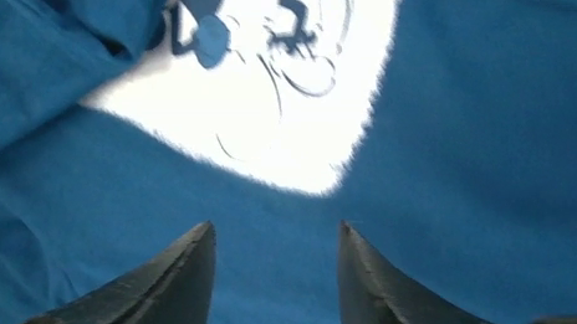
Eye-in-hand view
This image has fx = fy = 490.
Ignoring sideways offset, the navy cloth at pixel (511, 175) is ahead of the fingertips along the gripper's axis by 5.3 cm.
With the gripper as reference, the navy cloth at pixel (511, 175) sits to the right.
